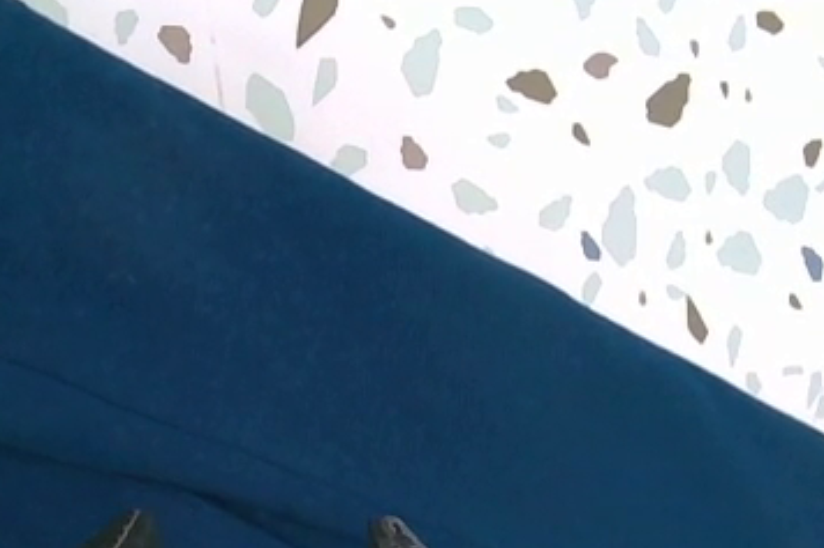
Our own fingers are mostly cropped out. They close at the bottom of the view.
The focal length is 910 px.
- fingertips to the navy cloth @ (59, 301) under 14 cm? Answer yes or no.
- yes
